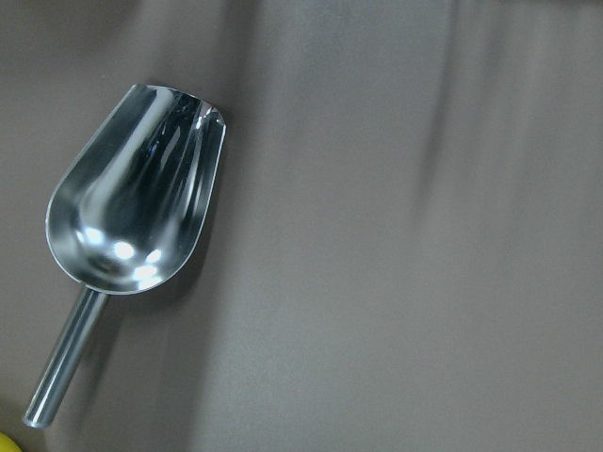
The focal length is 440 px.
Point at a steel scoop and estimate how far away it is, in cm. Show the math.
Position in the image: (128, 204)
Edges: (47, 215), (151, 287)
Apparent size = sqrt((151 - 47)^2 + (287 - 215)^2) = 126 px
Physical size: about 7.9 cm
Distance = focal length * physical size / apparent size = 440 * 7.9 / 126 = 27.6 cm
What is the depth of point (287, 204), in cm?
32.4
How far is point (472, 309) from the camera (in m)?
0.332
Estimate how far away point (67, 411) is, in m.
0.329
